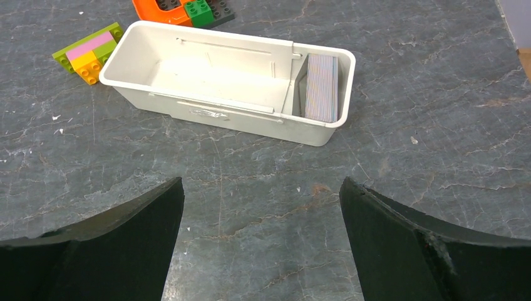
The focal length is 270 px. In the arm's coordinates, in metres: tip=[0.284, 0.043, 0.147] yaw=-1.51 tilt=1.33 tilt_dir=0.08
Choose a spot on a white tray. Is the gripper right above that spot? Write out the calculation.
White tray: pixel (213, 78)
Spot straight below the gripper: (272, 227)
Error right in the image ≈ -0.075 m
Error up in the image ≈ 0.193 m
Image right, in the arm's axes = (cos(yaw), sin(yaw)) = (cos(-1.51), sin(-1.51)) = (0.061, -0.998)
Image up, in the arm's axes = (-sin(yaw), cos(yaw)) = (0.998, 0.061)
Move = error right × image right + error up × image up = -0.075 × (0.061, -0.998) + 0.193 × (0.998, 0.061) = (0.188, 0.087) m
New position = tip + move = (0.284, 0.043) + (0.188, 0.087) = (0.472, 0.130) m
Distance to move = √(0.188² + 0.087²) = 0.207 m
Lined up (within 0.02 m)? 0.207 ≥ 0.02, so no
